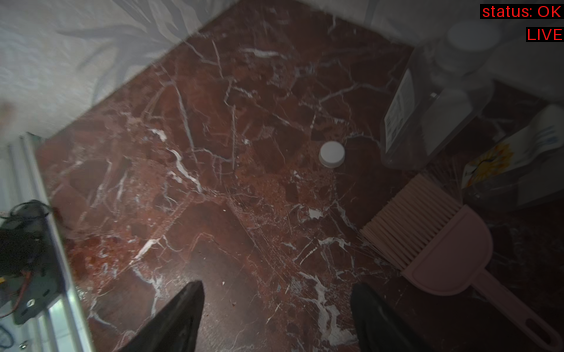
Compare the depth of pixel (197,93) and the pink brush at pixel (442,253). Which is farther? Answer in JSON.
{"answer": "pixel (197,93)"}
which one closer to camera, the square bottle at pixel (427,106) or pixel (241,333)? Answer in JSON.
{"answer": "square bottle at pixel (427,106)"}
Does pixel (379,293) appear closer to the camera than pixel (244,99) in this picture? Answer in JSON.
{"answer": true}
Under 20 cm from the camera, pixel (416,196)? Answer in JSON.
{"answer": false}
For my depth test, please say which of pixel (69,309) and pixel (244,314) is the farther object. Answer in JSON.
{"answer": "pixel (69,309)"}
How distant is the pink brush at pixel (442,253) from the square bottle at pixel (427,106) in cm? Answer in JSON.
{"answer_cm": 16.8}
